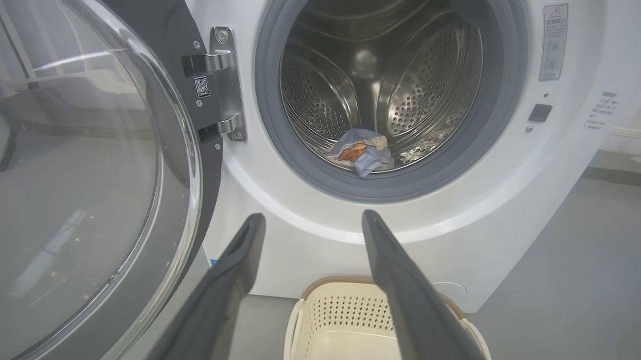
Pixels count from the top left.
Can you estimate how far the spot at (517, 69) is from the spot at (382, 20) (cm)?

34.4 cm

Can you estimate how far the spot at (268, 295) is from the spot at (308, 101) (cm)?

46.1 cm

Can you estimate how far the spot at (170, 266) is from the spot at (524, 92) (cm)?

41.6 cm

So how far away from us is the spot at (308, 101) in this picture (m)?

0.611 m

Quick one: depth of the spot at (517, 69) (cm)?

27.1 cm

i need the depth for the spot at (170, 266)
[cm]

18.8 cm

